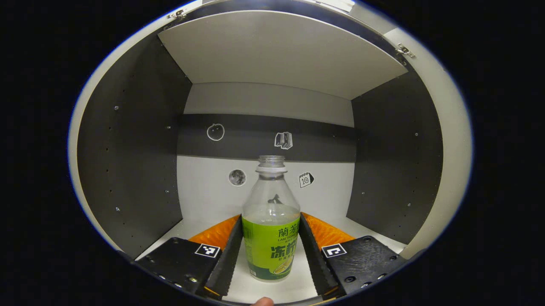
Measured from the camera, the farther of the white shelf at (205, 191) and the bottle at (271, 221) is the white shelf.
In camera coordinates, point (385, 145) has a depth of 22.7 centimeters.
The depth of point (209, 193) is 28.3 centimeters.
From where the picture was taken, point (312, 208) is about 32.6 centimeters away.
